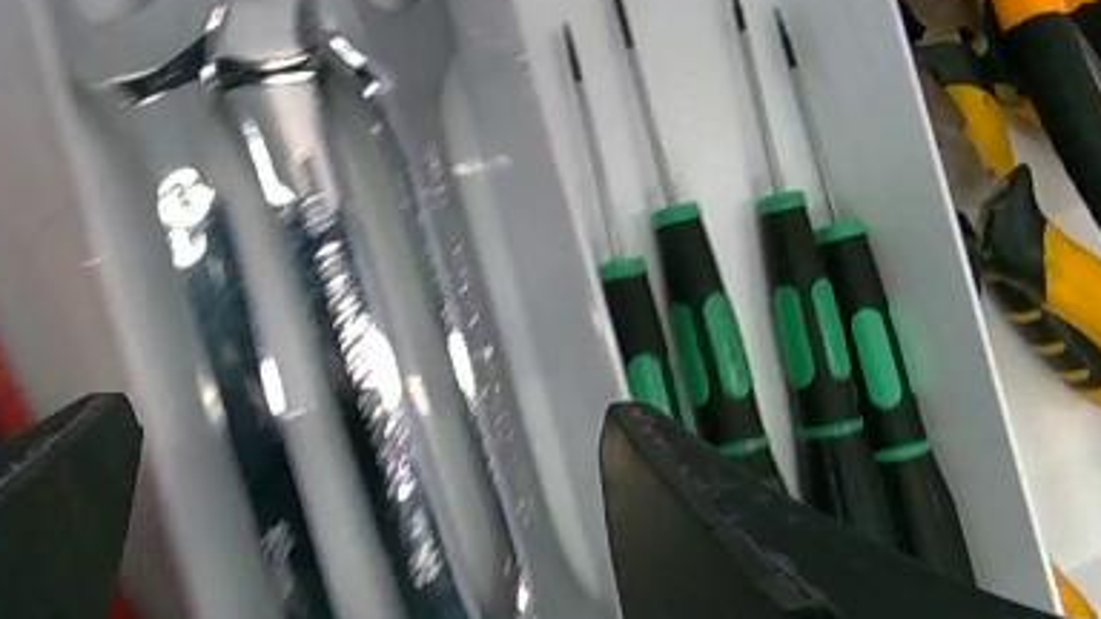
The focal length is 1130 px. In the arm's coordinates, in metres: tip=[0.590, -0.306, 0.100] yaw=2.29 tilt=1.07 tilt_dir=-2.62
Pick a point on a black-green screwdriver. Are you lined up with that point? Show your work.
Black-green screwdriver: at (838, 480)
Where the gripper would land if it went straight down: (275, 434)
Error right in the picture ~ 0.114 m
Error up in the picture ~ -0.008 m
Picture right, in the arm's axes = (cos(yaw), sin(yaw)) = (cos(2.29), sin(2.29)) = (-0.659, 0.752)
Picture up, in the arm's axes = (-sin(yaw), cos(yaw)) = (-0.752, -0.659)
Move = error right * picture right + error up * picture up = 0.114 * (-0.659, 0.752) + (-0.008) * (-0.752, -0.659) = (-0.069, 0.091) m
New position = tip + move = (0.590, -0.306) + (-0.069, 0.091) = (0.521, -0.215) m
Distance to move = sqrt((-0.069)**2 + 0.091**2) = 0.114 m
Lined up (within 0.02 m)? 0.114 >= 0.02, so no
